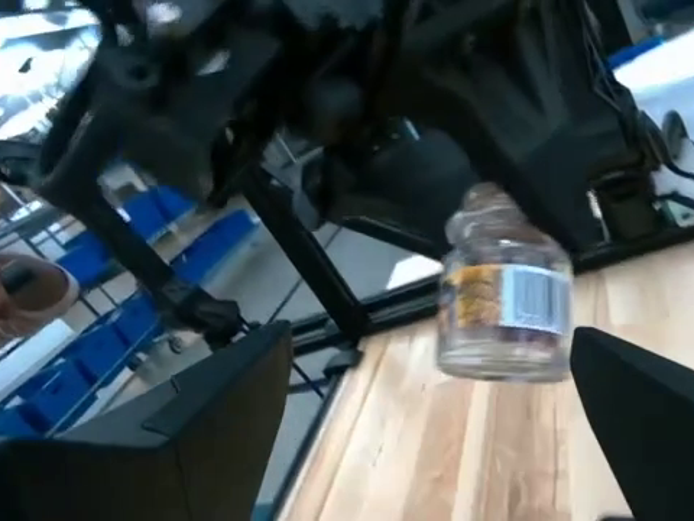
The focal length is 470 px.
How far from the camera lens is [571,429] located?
0.33 metres

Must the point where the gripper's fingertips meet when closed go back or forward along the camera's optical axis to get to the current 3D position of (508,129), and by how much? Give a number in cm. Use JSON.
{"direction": "forward", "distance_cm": 1.8}

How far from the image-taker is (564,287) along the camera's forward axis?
0.13 metres

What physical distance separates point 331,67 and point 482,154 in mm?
55

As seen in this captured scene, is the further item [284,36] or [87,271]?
[87,271]

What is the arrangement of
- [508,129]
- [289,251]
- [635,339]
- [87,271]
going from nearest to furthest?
[508,129]
[635,339]
[289,251]
[87,271]

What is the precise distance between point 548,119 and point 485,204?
0.03 meters

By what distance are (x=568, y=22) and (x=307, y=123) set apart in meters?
0.33

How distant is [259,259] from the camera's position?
184.05 inches

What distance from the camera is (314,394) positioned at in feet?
1.94

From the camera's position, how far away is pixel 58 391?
3125mm

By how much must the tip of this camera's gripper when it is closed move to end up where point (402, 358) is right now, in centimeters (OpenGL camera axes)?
(4.5, -9.5, -43.4)

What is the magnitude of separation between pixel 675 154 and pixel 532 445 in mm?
374

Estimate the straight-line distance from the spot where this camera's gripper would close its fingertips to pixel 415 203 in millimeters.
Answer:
81

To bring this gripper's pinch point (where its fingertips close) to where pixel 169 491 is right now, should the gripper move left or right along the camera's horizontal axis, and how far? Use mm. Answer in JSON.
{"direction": "left", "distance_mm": 43}

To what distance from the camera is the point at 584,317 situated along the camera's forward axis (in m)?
0.42

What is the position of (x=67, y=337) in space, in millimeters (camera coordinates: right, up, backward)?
(-2028, -566, -3585)

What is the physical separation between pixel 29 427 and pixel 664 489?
360.9 centimetres

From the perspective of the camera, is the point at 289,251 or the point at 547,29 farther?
the point at 289,251

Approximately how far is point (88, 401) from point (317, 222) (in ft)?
11.89

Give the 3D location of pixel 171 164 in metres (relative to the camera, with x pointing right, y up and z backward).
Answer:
(-0.052, 0.029, -0.144)

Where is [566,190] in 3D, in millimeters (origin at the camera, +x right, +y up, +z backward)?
(64, 20, -131)

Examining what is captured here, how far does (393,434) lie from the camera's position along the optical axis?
44.4cm

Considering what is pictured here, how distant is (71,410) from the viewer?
314.0 centimetres

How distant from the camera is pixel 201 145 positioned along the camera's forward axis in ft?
0.44

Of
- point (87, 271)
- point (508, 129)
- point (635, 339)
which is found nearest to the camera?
point (508, 129)
